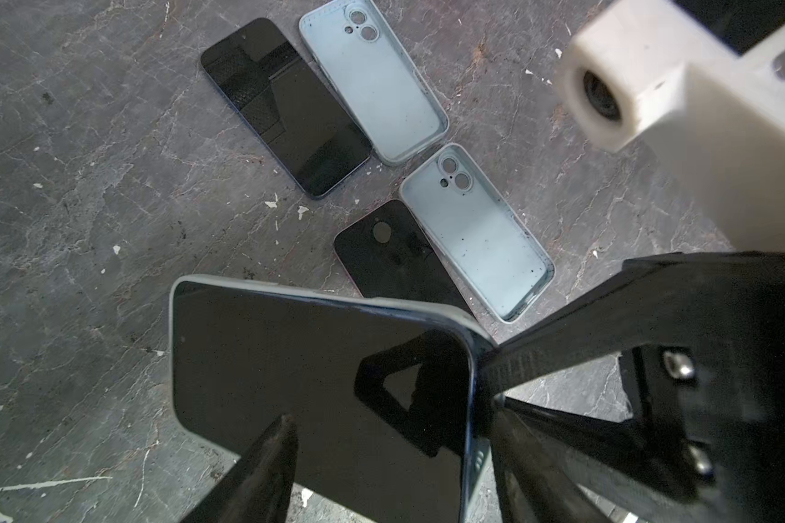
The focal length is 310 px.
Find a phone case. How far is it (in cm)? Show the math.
Position in the image: (361, 55)
Edge pixels: (340, 97), (407, 53)
Size in pixels = √((407 - 340)² + (97 - 53)²) = 80 px
True size ≈ 7.9 cm
Depth = focal length · true size / size in pixels = 310 · 7.9 / 80 = 30.6 cm
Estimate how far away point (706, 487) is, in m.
0.07
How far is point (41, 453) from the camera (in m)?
0.20
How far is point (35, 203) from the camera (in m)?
0.22
